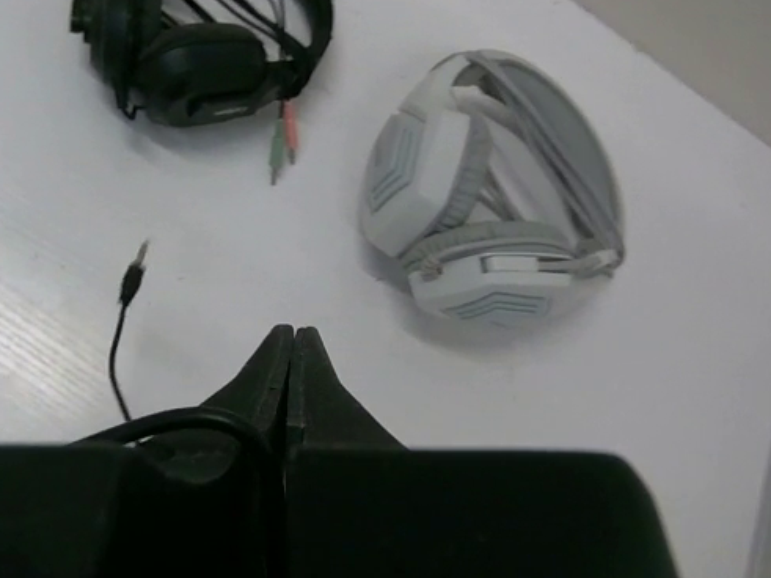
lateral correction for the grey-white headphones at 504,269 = 11.1 cm to the right
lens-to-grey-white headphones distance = 35.0 cm
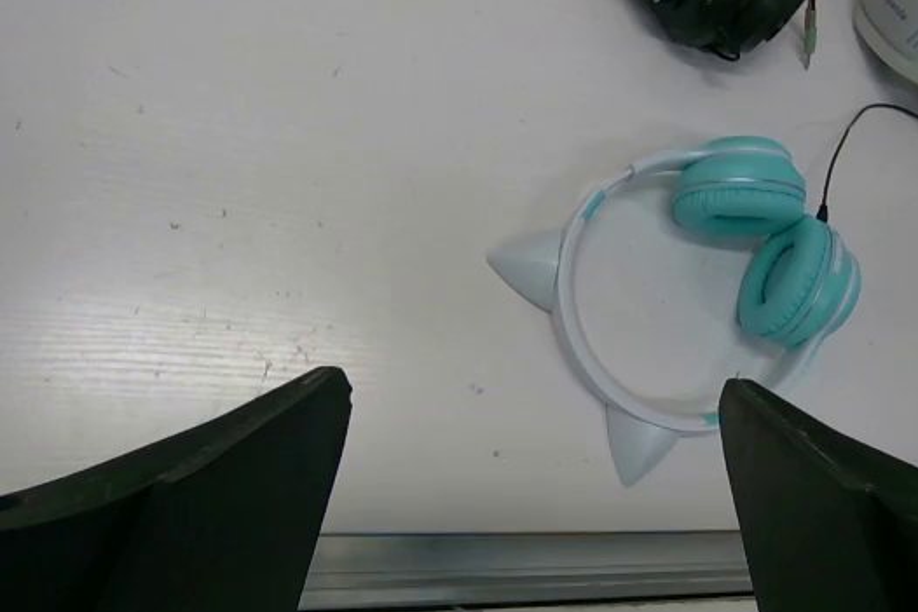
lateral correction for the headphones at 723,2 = 11.3 cm to the right
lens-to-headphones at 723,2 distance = 45.4 cm
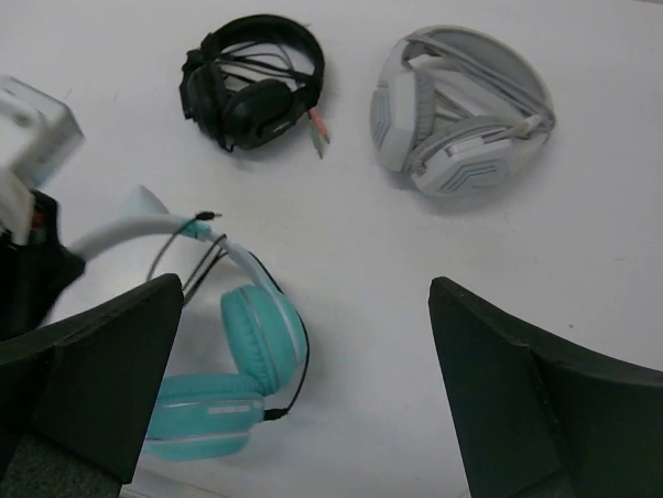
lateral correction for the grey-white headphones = 17.0 cm to the right
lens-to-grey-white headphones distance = 52.1 cm
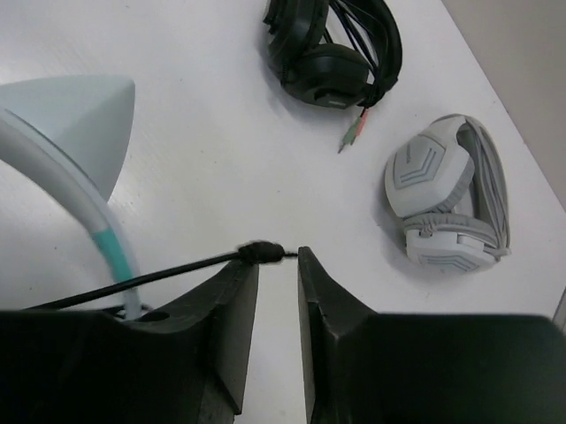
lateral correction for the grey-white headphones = 16.1 cm to the right
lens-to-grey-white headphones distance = 35.0 cm
